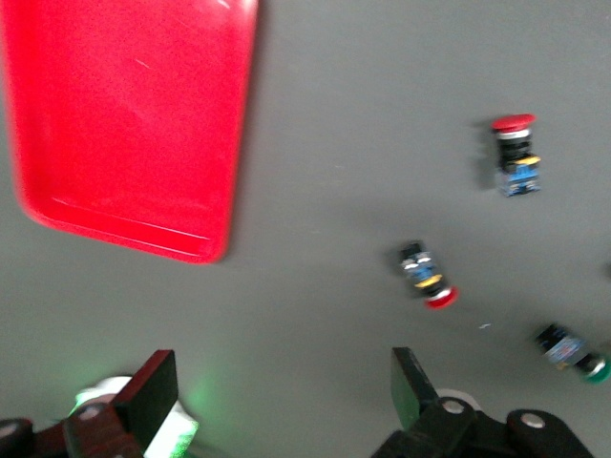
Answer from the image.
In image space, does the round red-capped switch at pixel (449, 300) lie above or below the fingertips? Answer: above
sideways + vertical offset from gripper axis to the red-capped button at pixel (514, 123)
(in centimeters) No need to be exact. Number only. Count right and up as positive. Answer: [21, 15]
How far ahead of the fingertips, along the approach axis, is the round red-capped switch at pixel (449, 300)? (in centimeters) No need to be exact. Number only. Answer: 28
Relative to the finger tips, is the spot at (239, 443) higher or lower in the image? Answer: lower
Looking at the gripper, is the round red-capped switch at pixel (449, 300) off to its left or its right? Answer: right
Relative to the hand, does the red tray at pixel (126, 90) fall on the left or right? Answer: left
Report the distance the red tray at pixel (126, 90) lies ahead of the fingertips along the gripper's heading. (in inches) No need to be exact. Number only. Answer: 11
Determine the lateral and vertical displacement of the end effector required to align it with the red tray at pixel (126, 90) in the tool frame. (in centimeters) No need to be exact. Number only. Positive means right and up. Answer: [-20, 20]
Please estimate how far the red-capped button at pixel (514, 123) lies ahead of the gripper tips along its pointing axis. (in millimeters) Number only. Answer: 209
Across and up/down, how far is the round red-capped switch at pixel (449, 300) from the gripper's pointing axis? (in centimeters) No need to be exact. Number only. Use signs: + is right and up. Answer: [18, -4]
